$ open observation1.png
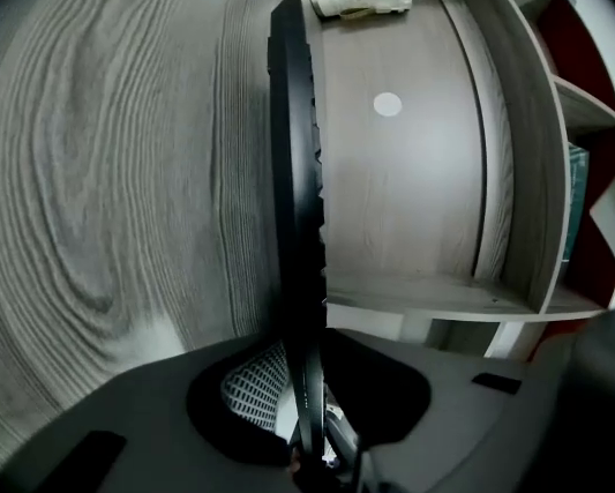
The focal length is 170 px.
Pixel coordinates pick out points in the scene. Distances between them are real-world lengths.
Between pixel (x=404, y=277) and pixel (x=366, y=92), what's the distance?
34.5 centimeters
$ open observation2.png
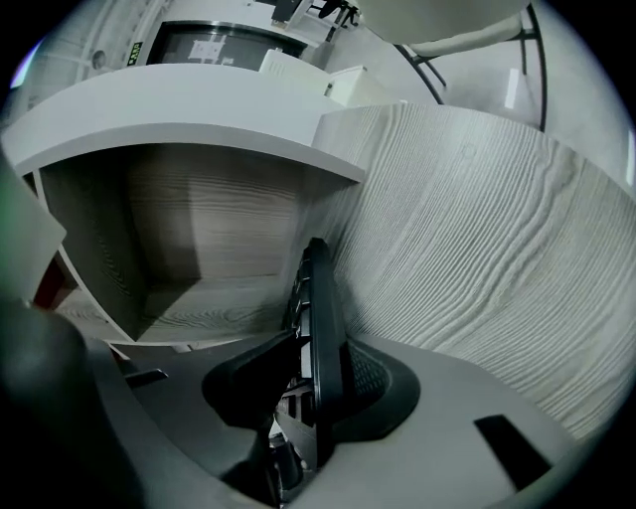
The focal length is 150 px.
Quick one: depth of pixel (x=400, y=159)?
9.2 centimeters
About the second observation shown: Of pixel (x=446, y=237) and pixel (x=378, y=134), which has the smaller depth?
pixel (x=446, y=237)
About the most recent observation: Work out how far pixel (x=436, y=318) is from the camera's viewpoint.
7.3 centimeters
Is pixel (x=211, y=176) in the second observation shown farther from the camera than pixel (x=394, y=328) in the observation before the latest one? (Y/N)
N
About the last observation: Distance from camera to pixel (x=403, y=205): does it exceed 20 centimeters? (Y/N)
N
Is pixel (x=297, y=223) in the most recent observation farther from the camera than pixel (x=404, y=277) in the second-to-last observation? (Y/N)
N
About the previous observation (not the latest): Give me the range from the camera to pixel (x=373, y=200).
29.8 centimeters
